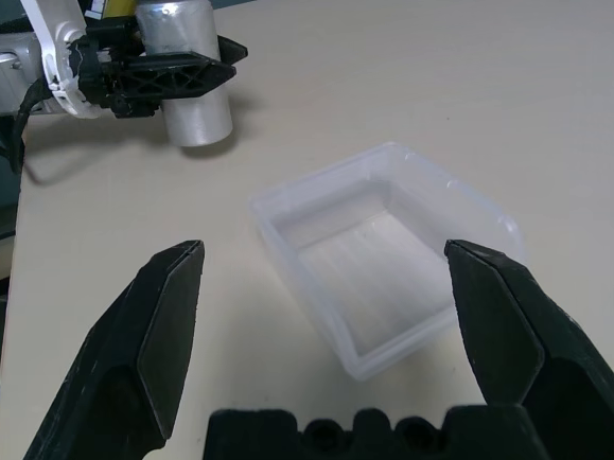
What's farther from the viewpoint: the spot at pixel (64, 7) or the spot at pixel (385, 431)?
(1) the spot at pixel (385, 431)
(2) the spot at pixel (64, 7)
=> 2
Does the spot at pixel (264, 400) fall at a range of less than 5.6 inches from the camera?
(1) Yes
(2) No
=> 2
Tell me which of the spot at pixel (553, 428) and the spot at pixel (182, 285) is more distant from the lens.
(1) the spot at pixel (553, 428)
(2) the spot at pixel (182, 285)
=> 2
Estimate the camera's range to the spot at pixel (176, 357).
(1) 6.7 inches
(2) 3.6 inches
=> 2
From this vantage point, how far off is the spot at pixel (162, 346)?
(1) 3.3 inches
(2) 1.9 inches
=> 1
